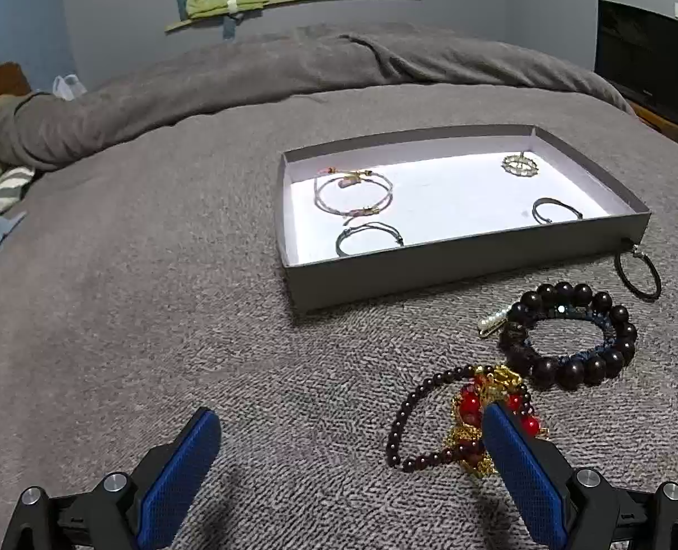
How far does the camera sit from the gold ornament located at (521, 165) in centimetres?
32.0 centimetres

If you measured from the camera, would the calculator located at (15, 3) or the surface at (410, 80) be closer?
not in view

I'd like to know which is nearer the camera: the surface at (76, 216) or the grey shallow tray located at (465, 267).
the grey shallow tray located at (465, 267)

